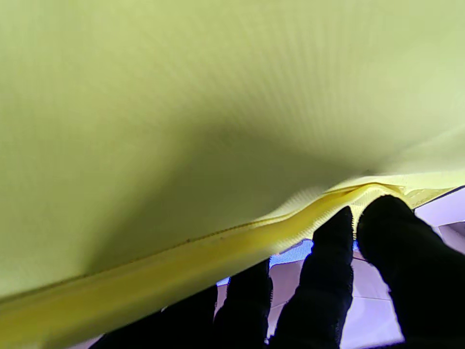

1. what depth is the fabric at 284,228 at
9.3cm
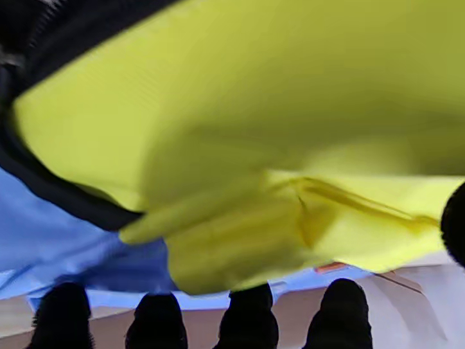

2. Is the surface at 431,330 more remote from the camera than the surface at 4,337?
Yes
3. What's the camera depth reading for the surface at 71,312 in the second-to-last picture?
6.6cm
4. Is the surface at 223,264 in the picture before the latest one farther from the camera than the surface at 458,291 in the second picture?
No
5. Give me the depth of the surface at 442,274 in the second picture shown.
83.0cm
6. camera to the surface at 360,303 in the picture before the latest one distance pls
53.6cm
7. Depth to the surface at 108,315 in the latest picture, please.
50.9cm
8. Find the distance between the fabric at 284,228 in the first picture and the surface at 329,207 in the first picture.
2.0cm
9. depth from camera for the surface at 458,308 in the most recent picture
78.2cm
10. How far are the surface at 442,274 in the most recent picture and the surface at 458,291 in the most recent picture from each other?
5.0cm
